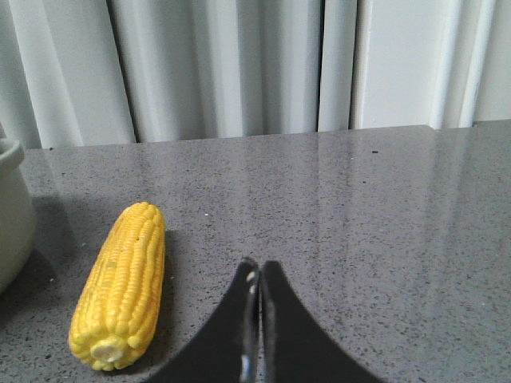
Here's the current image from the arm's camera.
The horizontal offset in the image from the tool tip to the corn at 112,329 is 8.3 cm to the left.
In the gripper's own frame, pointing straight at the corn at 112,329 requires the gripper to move down.
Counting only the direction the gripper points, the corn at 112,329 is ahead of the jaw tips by 8.6 cm.
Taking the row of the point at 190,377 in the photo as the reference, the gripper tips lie above it.
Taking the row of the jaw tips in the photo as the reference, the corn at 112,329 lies below it.
